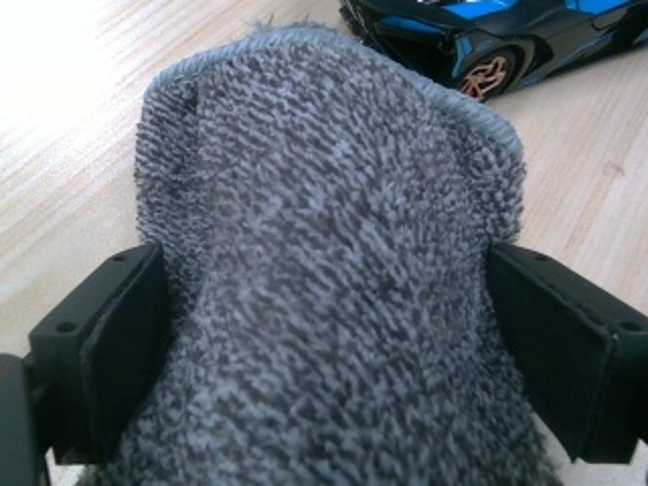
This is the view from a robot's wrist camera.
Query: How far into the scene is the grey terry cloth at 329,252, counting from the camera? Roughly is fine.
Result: Looks like 7 centimetres.
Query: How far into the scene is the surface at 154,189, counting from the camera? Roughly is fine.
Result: Looks like 10 centimetres.
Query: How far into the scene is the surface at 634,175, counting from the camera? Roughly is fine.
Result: Looks like 14 centimetres.
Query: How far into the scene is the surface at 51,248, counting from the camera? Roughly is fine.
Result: Looks like 11 centimetres.
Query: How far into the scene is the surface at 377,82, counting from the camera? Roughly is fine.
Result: Looks like 8 centimetres.
